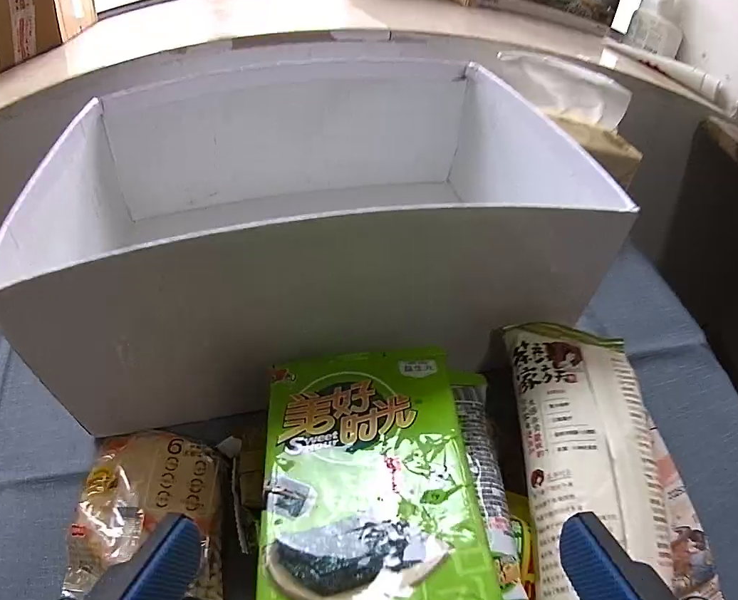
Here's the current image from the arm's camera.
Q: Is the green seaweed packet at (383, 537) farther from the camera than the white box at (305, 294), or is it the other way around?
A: The white box.
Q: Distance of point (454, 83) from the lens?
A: 12.5 in.
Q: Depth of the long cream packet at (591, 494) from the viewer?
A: 5.3 in.
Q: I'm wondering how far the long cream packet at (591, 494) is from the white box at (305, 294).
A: 5.3 in.
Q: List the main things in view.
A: An open white box, several snack packets, two dark blue gripper fingers, a blue-grey cloth and, in the background, a white bottle and some packaging.
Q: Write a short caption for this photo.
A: A gripper reaches toward a row of colourful packets lined up in front of an empty open box.
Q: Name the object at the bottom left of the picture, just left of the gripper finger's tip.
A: A clear and tan snack packet
